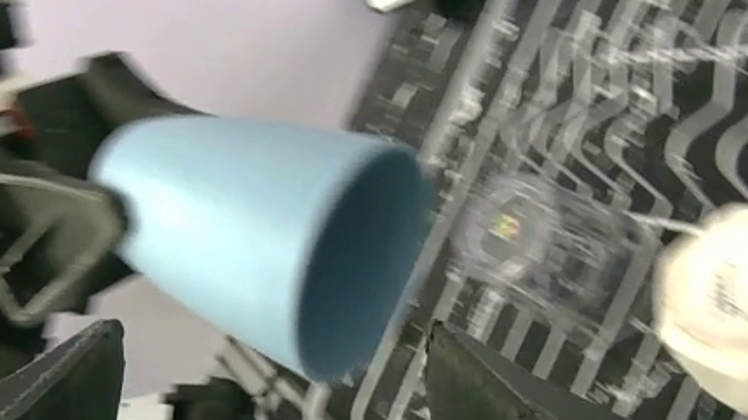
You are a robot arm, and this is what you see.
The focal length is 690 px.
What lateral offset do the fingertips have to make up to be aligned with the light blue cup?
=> Best guess: 0.4 centimetres right.
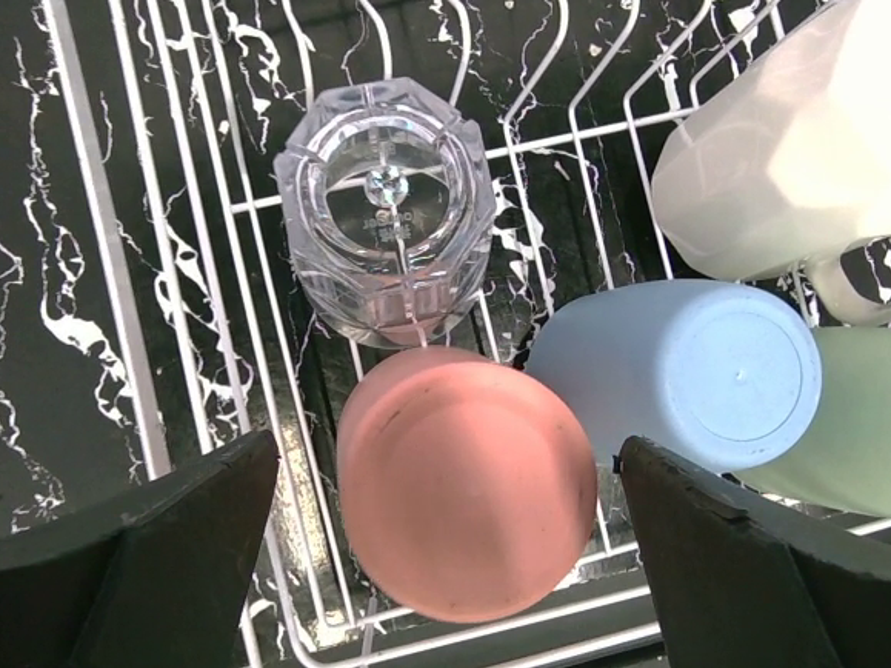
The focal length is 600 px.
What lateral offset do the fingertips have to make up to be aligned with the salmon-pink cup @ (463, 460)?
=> Best guess: 0.3 centimetres right.
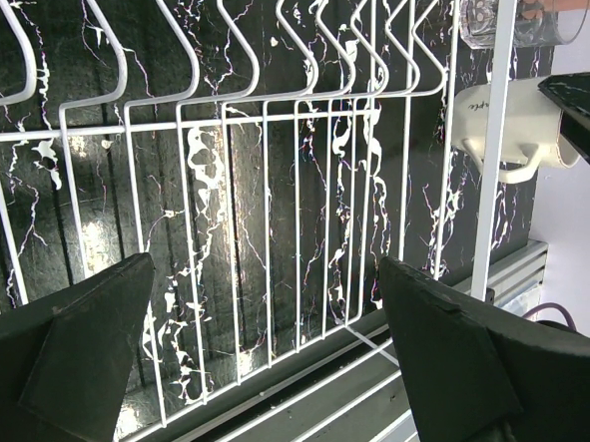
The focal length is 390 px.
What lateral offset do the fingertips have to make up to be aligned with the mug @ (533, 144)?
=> Best guess: 23.2 centimetres right.
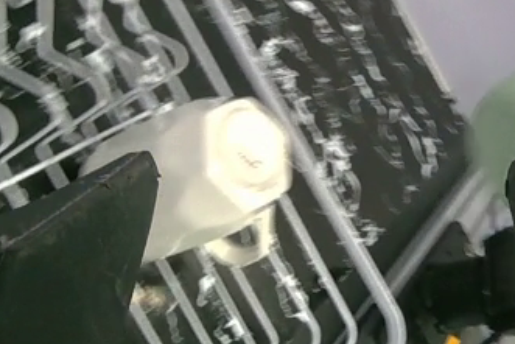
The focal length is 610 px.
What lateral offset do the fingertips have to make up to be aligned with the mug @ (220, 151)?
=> Best guess: 6.1 centimetres left.
